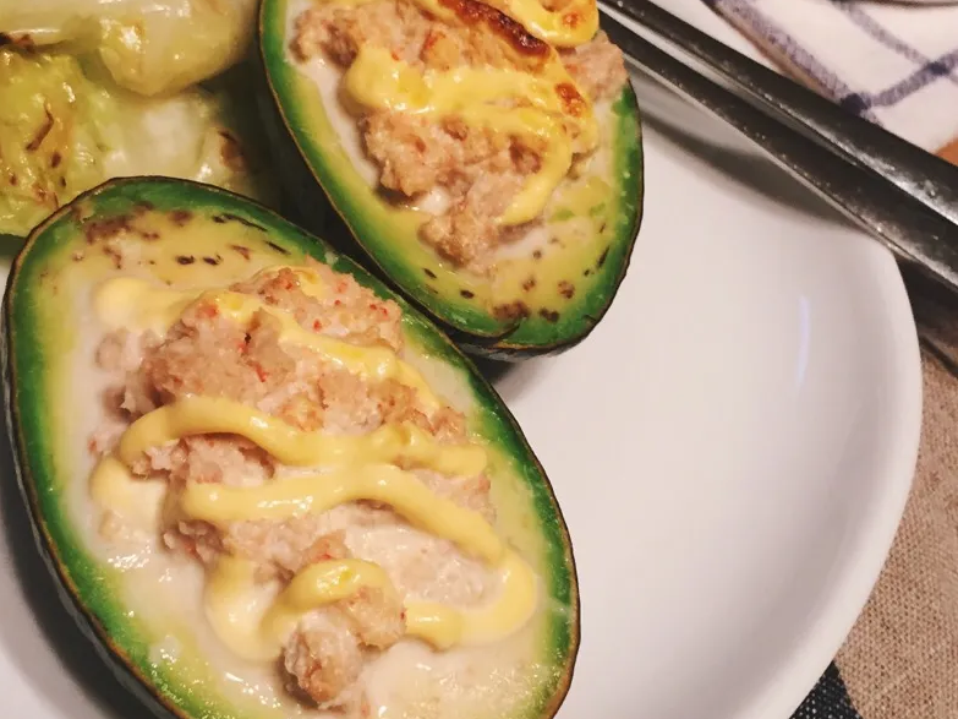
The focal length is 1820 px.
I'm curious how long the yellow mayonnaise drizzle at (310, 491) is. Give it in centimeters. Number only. 6.9
